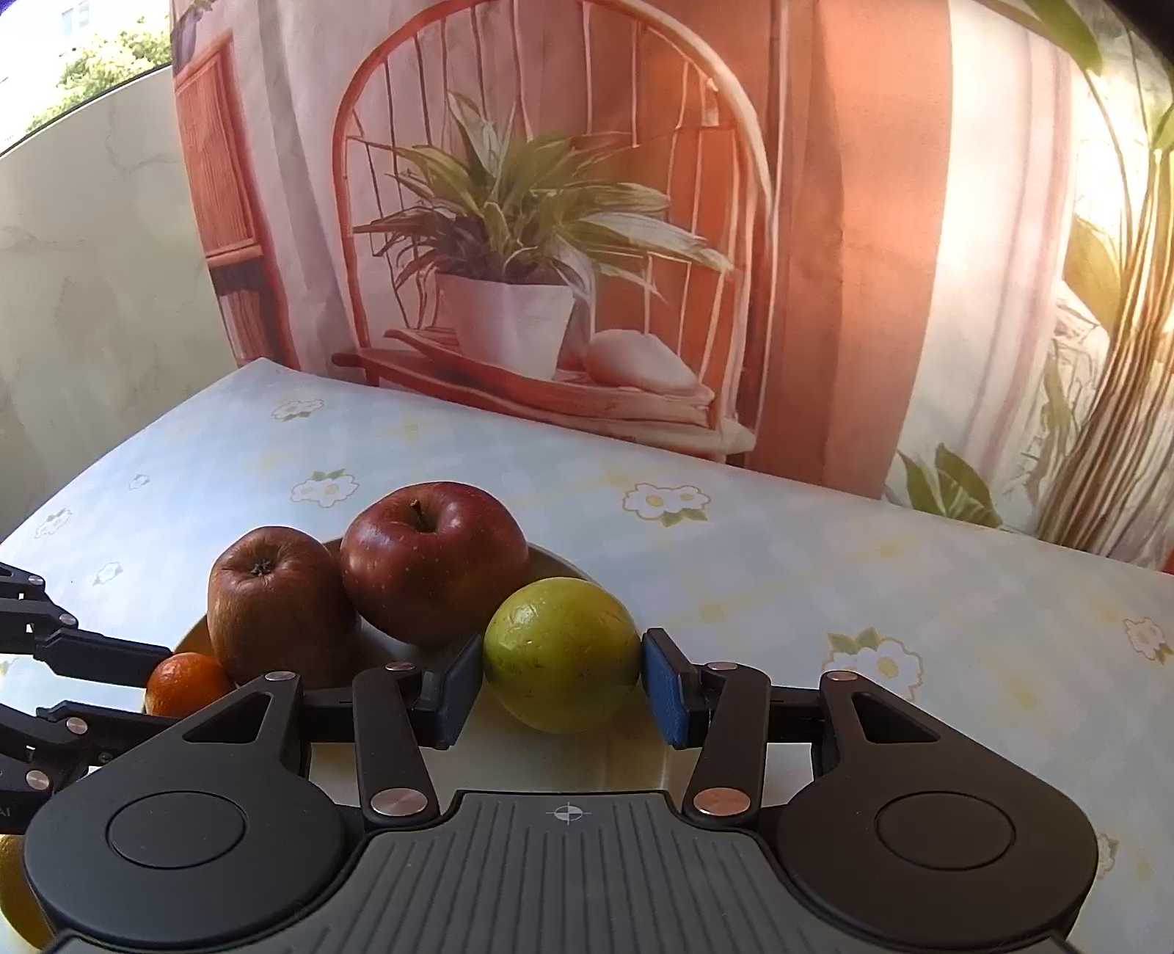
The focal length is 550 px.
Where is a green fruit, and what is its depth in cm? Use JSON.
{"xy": [560, 643], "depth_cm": 13.0}
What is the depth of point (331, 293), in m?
0.529
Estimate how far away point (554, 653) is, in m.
0.129
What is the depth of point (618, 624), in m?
0.136
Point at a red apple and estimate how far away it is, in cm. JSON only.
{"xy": [430, 558], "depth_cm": 17.3}
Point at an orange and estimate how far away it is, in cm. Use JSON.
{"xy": [189, 680], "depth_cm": 15.3}
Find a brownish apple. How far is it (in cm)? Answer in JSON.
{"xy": [279, 607], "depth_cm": 16.4}
